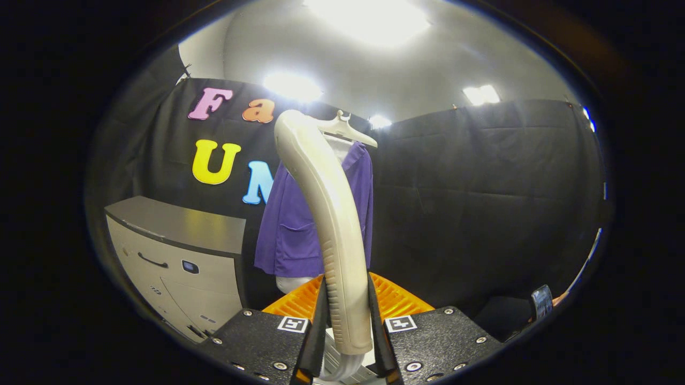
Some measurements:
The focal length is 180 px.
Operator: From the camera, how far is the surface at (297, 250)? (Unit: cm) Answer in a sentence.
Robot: The distance between the camera and the surface at (297, 250) comes out to 55.6 centimeters.
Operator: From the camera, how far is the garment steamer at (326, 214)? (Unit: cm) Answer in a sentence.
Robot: The distance between the camera and the garment steamer at (326, 214) comes out to 11.8 centimeters.
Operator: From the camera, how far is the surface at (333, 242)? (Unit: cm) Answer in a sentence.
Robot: The distance between the camera and the surface at (333, 242) comes out to 11.5 centimeters.
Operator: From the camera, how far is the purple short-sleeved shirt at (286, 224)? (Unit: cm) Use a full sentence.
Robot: The distance between the camera and the purple short-sleeved shirt at (286, 224) comes out to 54.0 centimeters.
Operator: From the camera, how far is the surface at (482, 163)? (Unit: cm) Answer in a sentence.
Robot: The distance between the camera and the surface at (482, 163) comes out to 63.3 centimeters.
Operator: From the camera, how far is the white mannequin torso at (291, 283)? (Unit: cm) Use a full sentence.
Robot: The distance between the camera and the white mannequin torso at (291, 283) comes out to 54.8 centimeters.
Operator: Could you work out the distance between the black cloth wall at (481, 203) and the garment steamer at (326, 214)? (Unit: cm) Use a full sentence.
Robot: The garment steamer at (326, 214) lies at a distance from the black cloth wall at (481, 203) of about 80.5 centimeters.
